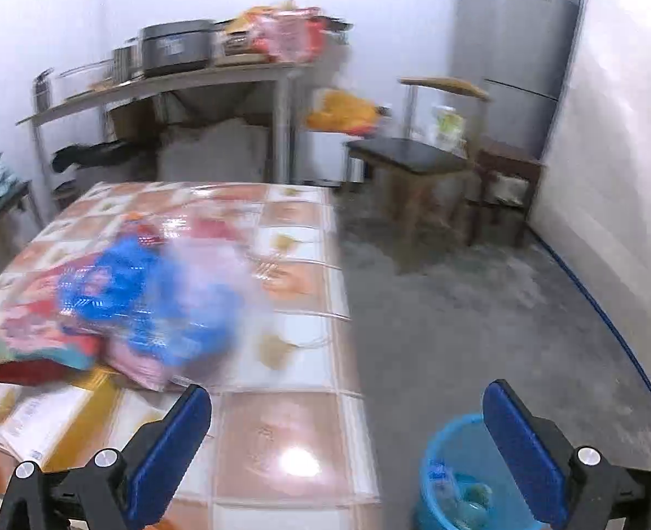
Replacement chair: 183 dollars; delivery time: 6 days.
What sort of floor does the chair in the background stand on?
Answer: It stands on a bare grey floor that looks like concrete.
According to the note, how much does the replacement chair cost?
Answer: 183 dollars
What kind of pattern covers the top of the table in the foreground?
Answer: It has a checked, tile-like pattern of brown and cream squares.
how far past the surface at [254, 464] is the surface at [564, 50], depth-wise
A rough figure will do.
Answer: Depth difference is 1042 mm.
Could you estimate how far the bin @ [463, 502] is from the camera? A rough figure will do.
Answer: About 485 mm from the camera.
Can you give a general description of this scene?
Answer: A table in the foreground holds a blurry pile of plastic bags and packets, with a blue bucket on the floor beside it. Behind it are a chair and a long counter with assorted household items against a pale wall. Two dark gripper fingers with blue pads show at the bottom of the view.
